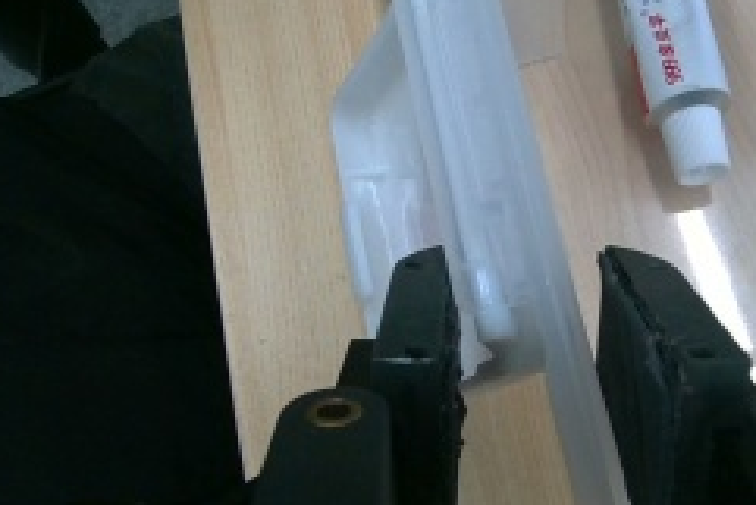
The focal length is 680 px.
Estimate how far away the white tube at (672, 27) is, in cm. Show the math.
Real size ≈ 2.0 cm
Edges: (629, 39), (708, 18)
Size in pixels = sqrt((708 - 629)^2 + (39 - 18)^2) = 82 px
Distance from the camera = focal length * real size / size in pixels = 680 * 2.0 / 82 = 16.6 cm
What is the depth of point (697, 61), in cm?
16.5
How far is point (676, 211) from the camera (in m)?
0.181
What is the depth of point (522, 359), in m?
0.077
